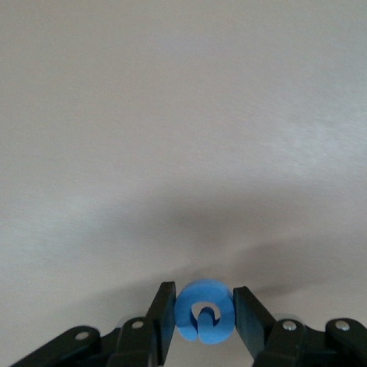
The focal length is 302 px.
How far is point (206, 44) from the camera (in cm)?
18.9
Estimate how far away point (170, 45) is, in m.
0.192
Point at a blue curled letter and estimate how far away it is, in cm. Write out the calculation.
Position in the image: (204, 313)
Endpoints: (204, 279), (204, 343)
Size in pixels = 343 - 279 = 64 px
True size ~ 3.1 cm
Depth = focal length * true size / size in pixels = 302 * 3.1 / 64 = 14.6 cm
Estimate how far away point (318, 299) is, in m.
0.184
